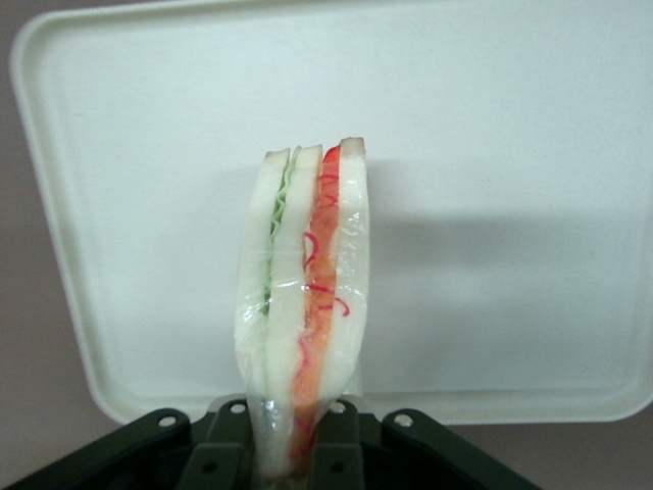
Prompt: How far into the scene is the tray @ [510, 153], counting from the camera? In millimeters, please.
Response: About 229 millimeters.

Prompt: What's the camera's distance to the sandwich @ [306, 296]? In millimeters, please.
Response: 128 millimeters, roughly.

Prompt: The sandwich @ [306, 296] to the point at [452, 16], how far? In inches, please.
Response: My estimate is 7.1 inches.

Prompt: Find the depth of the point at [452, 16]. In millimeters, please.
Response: Maybe 213 millimeters.

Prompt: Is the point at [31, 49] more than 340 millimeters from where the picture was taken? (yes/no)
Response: No.

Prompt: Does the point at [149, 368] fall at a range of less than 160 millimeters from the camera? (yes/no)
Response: No.

